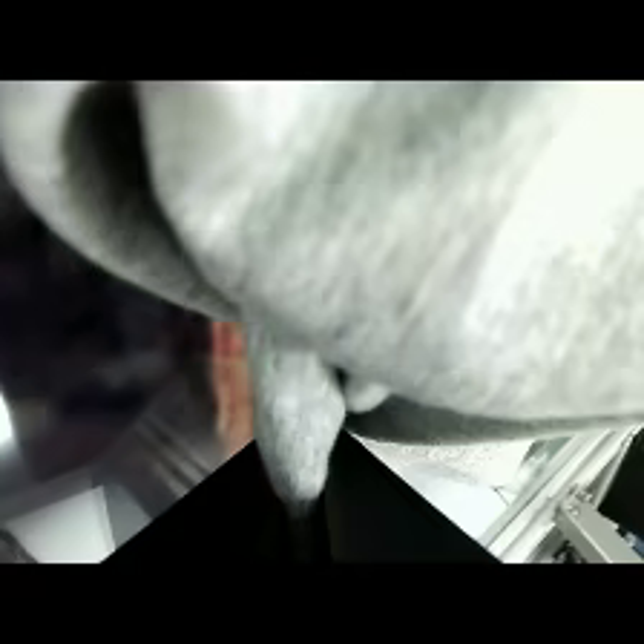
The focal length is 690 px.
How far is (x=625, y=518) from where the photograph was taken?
651mm

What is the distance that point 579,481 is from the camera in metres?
0.526

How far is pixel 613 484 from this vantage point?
0.646m

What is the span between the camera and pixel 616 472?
2.058 feet

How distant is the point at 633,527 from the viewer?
645 millimetres

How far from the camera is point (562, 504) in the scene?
0.507 meters
